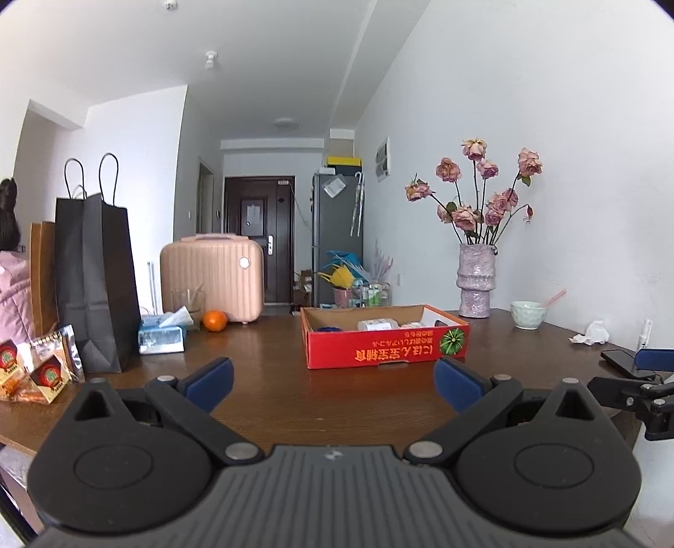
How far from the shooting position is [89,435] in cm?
5.0

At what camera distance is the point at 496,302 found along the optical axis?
115.2cm

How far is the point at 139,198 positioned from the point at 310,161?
119.45 inches

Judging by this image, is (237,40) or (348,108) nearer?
(237,40)

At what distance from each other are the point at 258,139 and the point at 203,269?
4.39 metres

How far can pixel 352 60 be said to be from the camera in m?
2.23

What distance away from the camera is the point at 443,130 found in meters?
1.51

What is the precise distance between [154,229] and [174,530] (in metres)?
3.22

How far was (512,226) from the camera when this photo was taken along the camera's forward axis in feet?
3.36

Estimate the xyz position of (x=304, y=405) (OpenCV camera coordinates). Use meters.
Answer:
(-0.043, 0.173, 0.417)

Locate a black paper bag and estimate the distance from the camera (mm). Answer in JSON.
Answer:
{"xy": [95, 287], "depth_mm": 434}

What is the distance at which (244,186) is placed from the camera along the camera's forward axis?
16.033ft

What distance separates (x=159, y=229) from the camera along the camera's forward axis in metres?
2.70

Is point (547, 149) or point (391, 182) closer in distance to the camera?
point (547, 149)

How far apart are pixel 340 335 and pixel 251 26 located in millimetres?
2479

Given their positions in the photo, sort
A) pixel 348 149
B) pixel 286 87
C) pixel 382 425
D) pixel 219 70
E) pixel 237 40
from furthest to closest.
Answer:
1. pixel 348 149
2. pixel 286 87
3. pixel 219 70
4. pixel 237 40
5. pixel 382 425

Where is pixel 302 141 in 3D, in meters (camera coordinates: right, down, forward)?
(-0.522, -2.217, 4.604)

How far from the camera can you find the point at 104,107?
2.41 m
